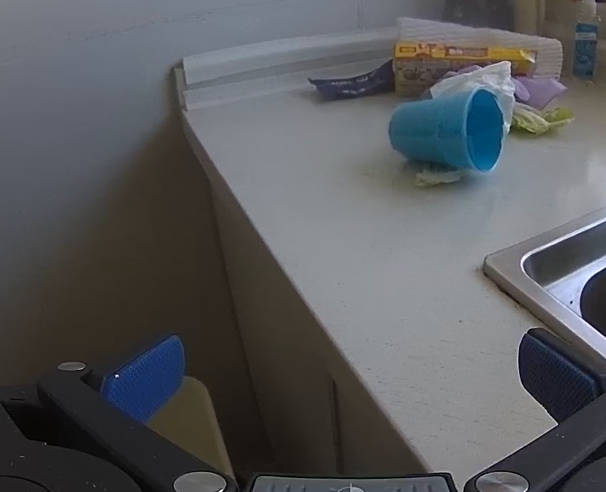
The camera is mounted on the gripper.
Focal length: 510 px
> Hey, which is nearer the camera, the surface at column 577, row 263 or the surface at column 25, row 43?
[A] the surface at column 577, row 263
[B] the surface at column 25, row 43
A
> Give me the range from the camera to the surface at column 452, row 397.
[A] 39 centimetres
[B] 22 centimetres
[C] 13 centimetres
[D] 7 centimetres
B
> Estimate depth: the surface at column 234, row 88.
[A] 64 centimetres
[B] 35 centimetres
A
> Is the surface at column 380, row 433 or the surface at column 388, row 105 the nearer one?
[A] the surface at column 380, row 433
[B] the surface at column 388, row 105
A
